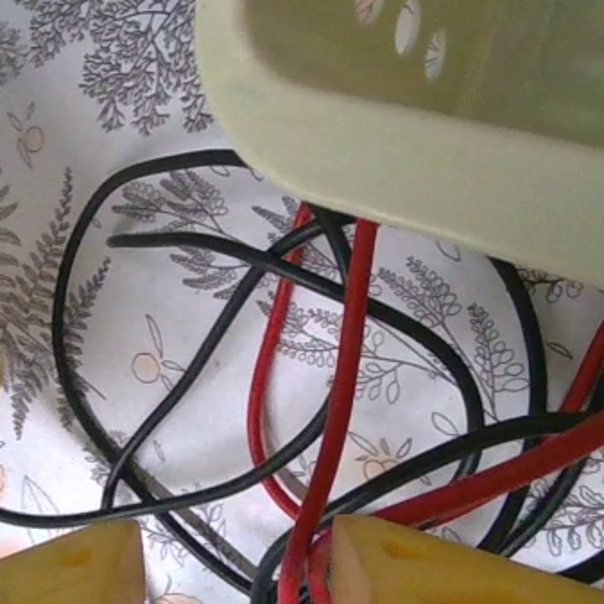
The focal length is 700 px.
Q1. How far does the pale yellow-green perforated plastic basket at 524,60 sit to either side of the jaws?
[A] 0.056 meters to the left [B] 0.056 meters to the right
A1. B

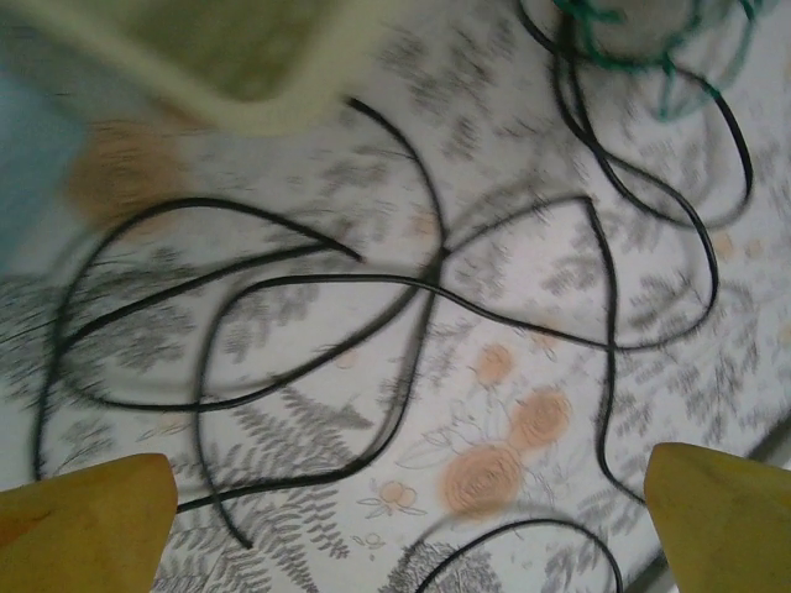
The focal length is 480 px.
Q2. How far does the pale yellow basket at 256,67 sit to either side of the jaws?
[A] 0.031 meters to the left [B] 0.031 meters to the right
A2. A

